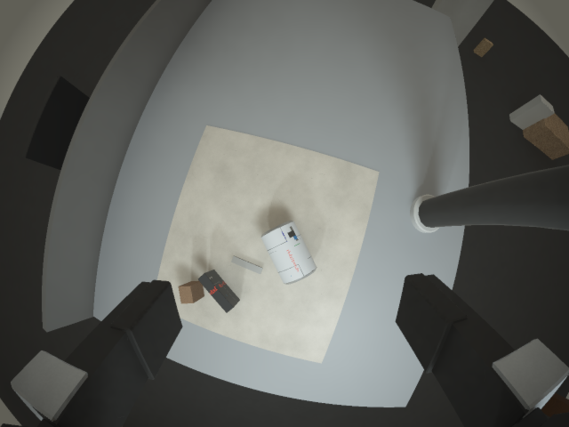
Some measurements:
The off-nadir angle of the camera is 6 degrees.
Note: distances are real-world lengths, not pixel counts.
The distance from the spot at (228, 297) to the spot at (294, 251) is 16.5 cm.
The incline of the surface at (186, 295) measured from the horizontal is 1 degree.
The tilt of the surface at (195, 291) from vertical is 2 degrees.
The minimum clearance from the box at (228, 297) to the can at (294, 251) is 10.7 cm.
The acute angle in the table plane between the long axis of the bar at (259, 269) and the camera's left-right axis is 21 degrees.
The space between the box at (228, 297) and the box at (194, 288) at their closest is 2.0 cm.
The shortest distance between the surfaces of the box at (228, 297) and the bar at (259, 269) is 4.3 cm.
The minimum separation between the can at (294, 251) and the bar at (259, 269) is 3.5 cm.
